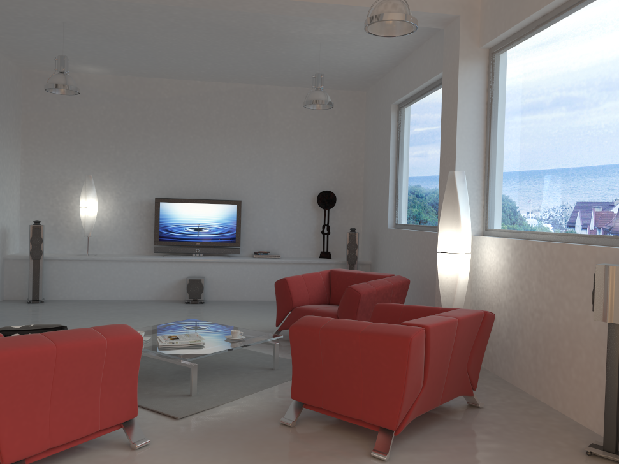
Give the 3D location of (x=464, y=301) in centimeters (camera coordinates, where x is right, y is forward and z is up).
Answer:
(139, 506, -62)

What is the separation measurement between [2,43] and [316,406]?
6647 mm

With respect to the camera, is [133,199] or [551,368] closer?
[551,368]

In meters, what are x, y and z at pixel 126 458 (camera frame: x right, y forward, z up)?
(-0.99, 3.08, -1.23)

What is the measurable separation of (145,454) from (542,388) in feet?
9.46

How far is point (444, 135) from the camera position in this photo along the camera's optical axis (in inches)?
224

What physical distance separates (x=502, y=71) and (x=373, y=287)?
2.36m

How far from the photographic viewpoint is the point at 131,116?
29.7 ft

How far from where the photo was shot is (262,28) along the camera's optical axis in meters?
6.52

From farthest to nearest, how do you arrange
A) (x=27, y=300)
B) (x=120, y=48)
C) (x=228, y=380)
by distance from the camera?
(x=27, y=300), (x=120, y=48), (x=228, y=380)

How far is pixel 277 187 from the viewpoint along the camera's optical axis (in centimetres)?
946

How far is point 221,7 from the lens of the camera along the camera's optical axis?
536 centimetres

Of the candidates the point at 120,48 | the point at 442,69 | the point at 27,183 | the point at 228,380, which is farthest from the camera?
the point at 27,183

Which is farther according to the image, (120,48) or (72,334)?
(120,48)

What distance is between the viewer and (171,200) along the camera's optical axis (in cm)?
896

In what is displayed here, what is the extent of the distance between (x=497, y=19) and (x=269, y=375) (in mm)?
3723

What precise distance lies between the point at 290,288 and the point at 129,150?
451 centimetres

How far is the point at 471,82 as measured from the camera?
5413mm

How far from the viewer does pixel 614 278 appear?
10.4ft

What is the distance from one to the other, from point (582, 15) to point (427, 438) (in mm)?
3149

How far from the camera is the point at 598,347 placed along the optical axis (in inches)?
143

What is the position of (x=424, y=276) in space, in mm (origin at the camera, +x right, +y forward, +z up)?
(1367, 6733, -535)

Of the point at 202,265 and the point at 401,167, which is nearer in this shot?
the point at 401,167
